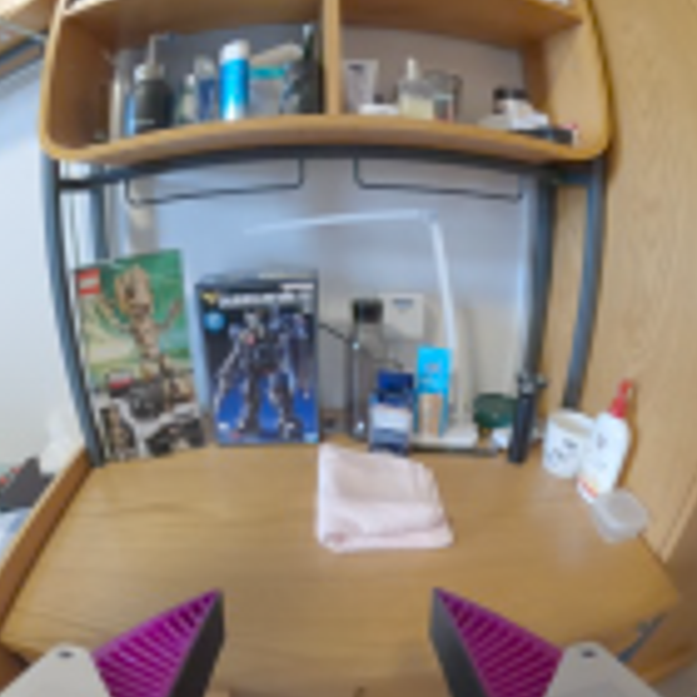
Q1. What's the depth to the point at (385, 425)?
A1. 73.1 centimeters.

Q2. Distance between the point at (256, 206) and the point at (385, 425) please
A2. 48.4 centimeters.

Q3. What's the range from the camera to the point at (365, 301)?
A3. 74.2 centimeters.

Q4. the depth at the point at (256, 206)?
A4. 81.4 centimeters.

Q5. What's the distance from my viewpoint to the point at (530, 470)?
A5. 70.4 centimeters.

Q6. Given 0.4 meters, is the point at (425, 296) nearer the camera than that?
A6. No.

